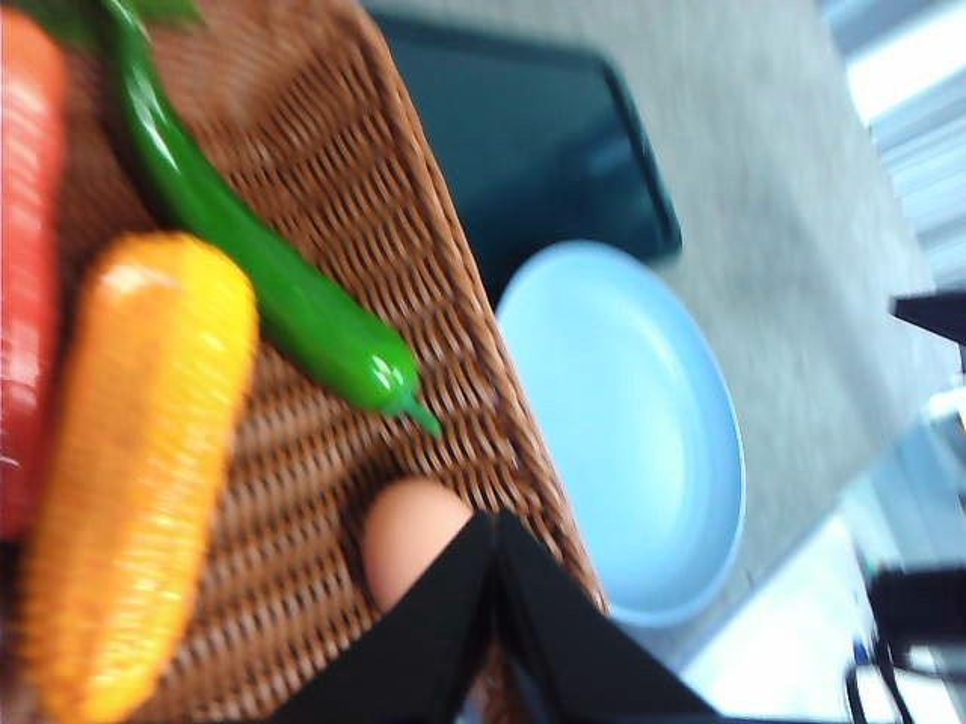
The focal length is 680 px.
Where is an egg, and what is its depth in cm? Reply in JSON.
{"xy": [405, 531], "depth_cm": 24.4}
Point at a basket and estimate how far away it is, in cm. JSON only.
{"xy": [355, 198], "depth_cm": 28.1}
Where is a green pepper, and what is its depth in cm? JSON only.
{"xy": [273, 272], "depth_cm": 24.4}
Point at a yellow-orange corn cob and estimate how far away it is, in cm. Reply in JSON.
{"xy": [144, 454], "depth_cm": 18.1}
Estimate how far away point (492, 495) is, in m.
0.27
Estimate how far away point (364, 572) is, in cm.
26.4
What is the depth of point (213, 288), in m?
0.20
